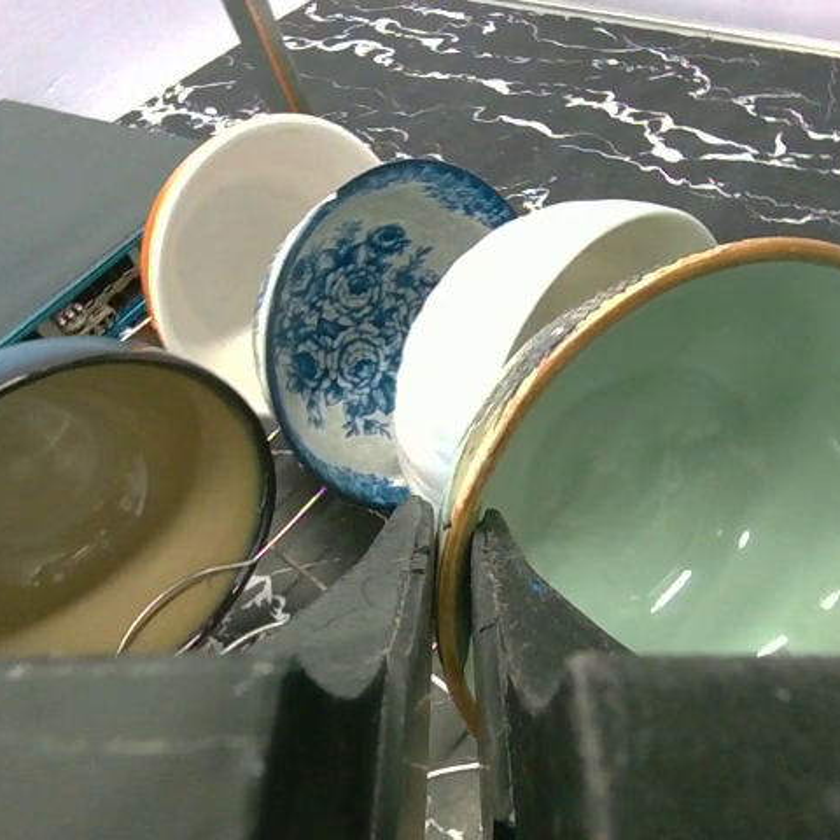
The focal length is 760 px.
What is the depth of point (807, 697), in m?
0.033
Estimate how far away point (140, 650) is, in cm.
28.4
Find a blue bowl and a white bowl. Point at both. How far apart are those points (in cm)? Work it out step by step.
Blue bowl: at (359, 263), depth ≈ 28.4 cm
White bowl: at (272, 165), depth ≈ 28.6 cm
Offset in the image plane ≈ 5.1 cm
Depth offset = 28.6 − 28.4 = 0.2 cm
Total distance = √(offset in the image plane² + depth offset²) = √(5.1² + 0.2²) = 5.1 cm
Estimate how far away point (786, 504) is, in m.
0.171
